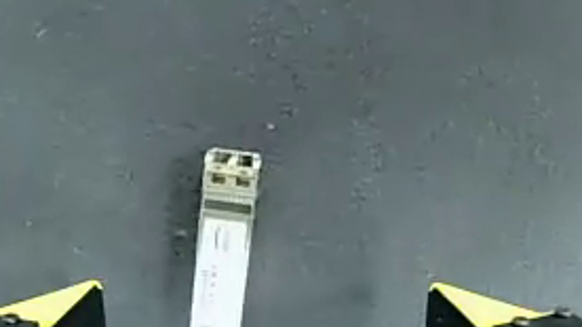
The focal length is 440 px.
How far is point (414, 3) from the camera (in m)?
0.12
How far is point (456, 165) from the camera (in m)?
0.11
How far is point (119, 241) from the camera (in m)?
0.12
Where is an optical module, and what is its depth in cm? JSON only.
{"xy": [226, 279], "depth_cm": 10.8}
